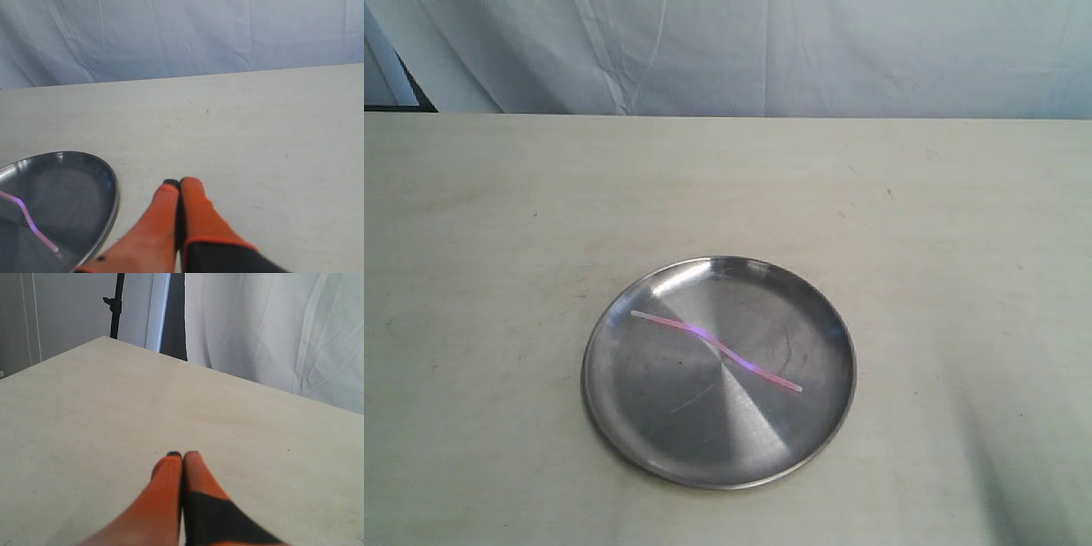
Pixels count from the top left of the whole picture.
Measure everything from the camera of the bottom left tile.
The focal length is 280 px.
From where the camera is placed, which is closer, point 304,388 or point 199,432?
point 199,432

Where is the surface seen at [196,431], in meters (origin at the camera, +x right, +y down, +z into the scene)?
(0.024, 0.054, 0.429)

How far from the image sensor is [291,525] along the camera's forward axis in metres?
0.314

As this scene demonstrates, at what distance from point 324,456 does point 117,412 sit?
331 mm

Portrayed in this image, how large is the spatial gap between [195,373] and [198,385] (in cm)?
6.0

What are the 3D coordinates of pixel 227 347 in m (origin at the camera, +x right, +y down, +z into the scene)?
(0.125, -0.134, 0.764)

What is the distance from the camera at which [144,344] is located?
1.051 m

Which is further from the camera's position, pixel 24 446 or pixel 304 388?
pixel 304 388

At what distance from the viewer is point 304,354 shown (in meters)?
0.681

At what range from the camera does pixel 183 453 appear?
379mm

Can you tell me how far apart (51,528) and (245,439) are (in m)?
0.289

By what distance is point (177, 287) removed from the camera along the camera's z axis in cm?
92.5

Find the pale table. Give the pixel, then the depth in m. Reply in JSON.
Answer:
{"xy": [86, 403], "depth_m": 0.436}

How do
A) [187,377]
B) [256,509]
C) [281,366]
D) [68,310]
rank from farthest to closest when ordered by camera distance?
[68,310] → [281,366] → [187,377] → [256,509]

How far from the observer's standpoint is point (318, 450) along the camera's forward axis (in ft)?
1.484

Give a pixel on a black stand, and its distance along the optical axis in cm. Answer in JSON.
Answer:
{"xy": [116, 301], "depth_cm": 73.0}

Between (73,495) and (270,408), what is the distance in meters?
0.391

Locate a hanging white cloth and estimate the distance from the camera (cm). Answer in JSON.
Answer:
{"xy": [273, 329], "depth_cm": 68.5}

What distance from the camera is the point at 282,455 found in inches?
16.53

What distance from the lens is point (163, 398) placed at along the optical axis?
1.628 feet
